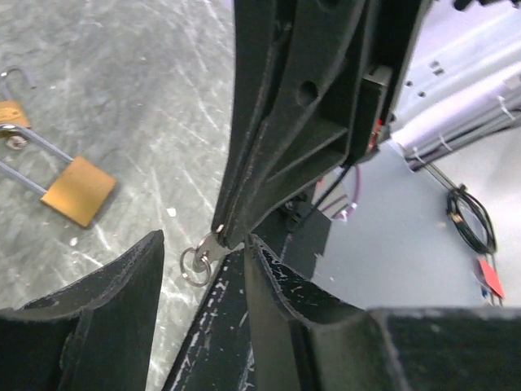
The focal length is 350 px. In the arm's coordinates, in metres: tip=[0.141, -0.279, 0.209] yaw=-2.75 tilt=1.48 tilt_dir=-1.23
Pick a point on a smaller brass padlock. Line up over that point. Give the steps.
Smaller brass padlock: at (2, 112)
Where the gripper would land: (92, 329)
Error right in the image ≈ -0.122 m
Error up in the image ≈ 0.169 m
Image right, in the arm's axes = (cos(yaw), sin(yaw)) = (cos(-2.75), sin(-2.75)) = (-0.924, -0.382)
Image up, in the arm's axes = (-sin(yaw), cos(yaw)) = (0.382, -0.924)
Move = error right × image right + error up × image up = -0.122 × (-0.924, -0.382) + 0.169 × (0.382, -0.924) = (0.177, -0.110) m
Goal = tip + move = (0.141, -0.279) + (0.177, -0.110) = (0.318, -0.389) m
Length of the move = √(0.177² + (-0.110)²) = 0.208 m
Lined up already (within 0.02 m)? 0.208 ≥ 0.02, so no
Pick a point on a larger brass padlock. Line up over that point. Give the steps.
Larger brass padlock: at (76, 189)
Where the gripper would land: (92, 329)
Error right in the image ≈ -0.042 m
Error up in the image ≈ 0.113 m
Image right, in the arm's axes = (cos(yaw), sin(yaw)) = (cos(-2.75), sin(-2.75)) = (-0.924, -0.382)
Image up, in the arm's axes = (-sin(yaw), cos(yaw)) = (0.382, -0.924)
Move = error right × image right + error up × image up = -0.042 × (-0.924, -0.382) + 0.113 × (0.382, -0.924) = (0.082, -0.088) m
Goal = tip + move = (0.141, -0.279) + (0.082, -0.088) = (0.223, -0.367) m
Length of the move = √(0.082² + (-0.088)²) = 0.120 m
Lined up already (within 0.02 m)? 0.120 ≥ 0.02, so no
